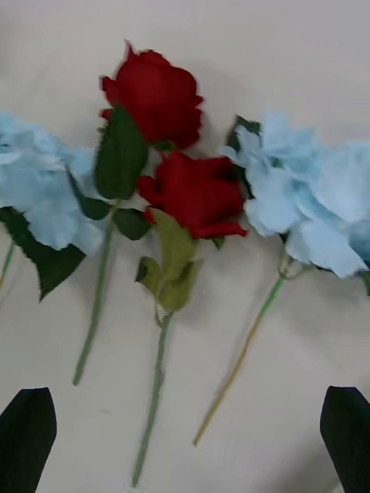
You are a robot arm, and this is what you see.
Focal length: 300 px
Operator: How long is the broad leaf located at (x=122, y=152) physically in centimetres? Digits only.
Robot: 5.5
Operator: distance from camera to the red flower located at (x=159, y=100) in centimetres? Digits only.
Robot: 22.2
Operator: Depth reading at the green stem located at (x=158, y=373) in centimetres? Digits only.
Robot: 28.1
